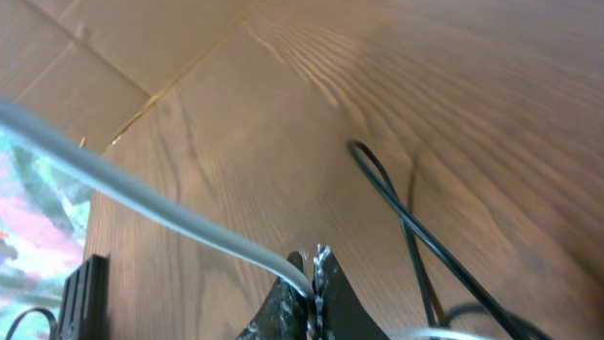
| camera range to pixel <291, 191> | 32.6 centimetres |
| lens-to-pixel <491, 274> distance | 19.4 centimetres |
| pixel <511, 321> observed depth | 17.7 centimetres |
